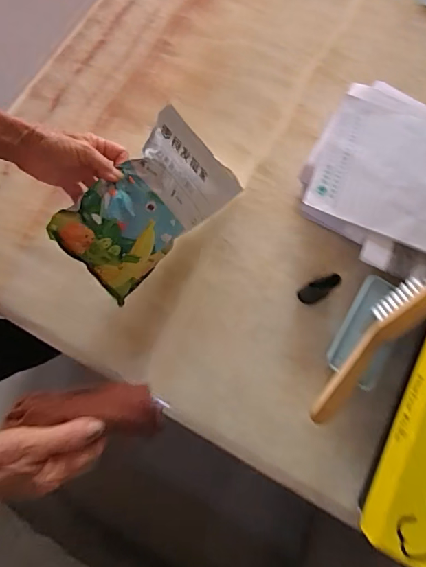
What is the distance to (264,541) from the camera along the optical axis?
41.27 inches

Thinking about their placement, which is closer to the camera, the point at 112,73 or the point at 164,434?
the point at 112,73

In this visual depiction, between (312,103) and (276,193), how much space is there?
163 millimetres

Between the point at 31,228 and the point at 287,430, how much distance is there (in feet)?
1.452

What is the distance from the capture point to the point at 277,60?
0.615 meters

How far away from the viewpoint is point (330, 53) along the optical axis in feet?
1.981

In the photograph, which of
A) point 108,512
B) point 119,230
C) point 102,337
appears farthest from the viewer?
point 108,512

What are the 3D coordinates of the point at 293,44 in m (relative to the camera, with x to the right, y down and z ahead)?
(0.133, -0.401, 0.612)

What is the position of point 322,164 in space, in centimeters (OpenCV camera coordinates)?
(15.6, -17.3, 55.5)

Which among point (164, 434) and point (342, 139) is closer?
point (342, 139)

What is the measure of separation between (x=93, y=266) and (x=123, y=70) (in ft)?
1.123

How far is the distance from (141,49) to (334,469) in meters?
0.668

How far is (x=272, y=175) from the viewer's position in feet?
1.966

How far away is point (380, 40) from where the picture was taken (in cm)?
59.5

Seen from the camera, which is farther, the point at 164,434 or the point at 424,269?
the point at 164,434

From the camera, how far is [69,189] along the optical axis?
1.722ft

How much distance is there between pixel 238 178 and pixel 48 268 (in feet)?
0.962

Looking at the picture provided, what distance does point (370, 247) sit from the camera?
1.756 feet

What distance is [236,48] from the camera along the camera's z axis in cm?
62.6

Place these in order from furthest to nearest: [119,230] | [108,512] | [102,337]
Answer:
1. [108,512]
2. [102,337]
3. [119,230]

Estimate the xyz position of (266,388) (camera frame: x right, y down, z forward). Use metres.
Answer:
(0.072, 0.119, 0.576)

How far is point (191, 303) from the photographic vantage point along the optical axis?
600 millimetres

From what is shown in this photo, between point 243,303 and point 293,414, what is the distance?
0.486 ft
